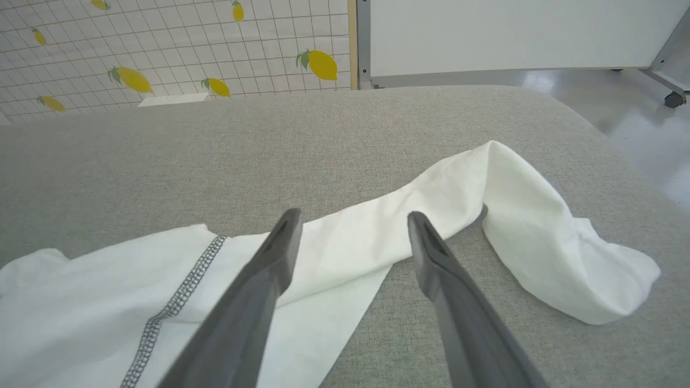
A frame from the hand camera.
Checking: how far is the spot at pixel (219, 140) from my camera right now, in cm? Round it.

27 centimetres

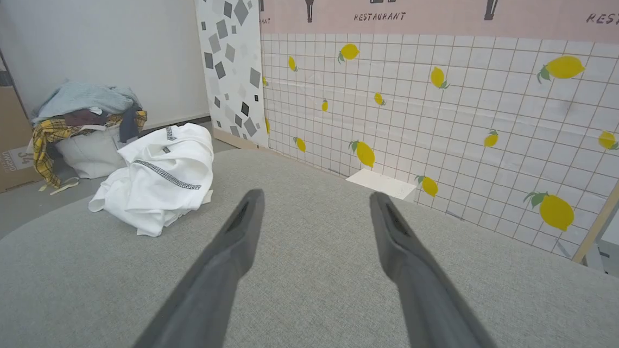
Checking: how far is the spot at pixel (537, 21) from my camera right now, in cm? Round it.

59 centimetres

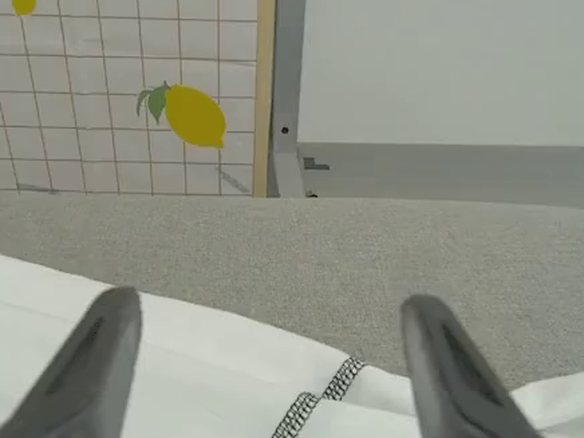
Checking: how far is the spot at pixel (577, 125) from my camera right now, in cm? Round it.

112 centimetres

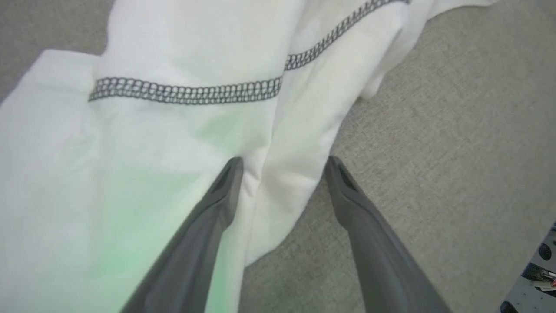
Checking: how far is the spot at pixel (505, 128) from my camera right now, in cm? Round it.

11 centimetres

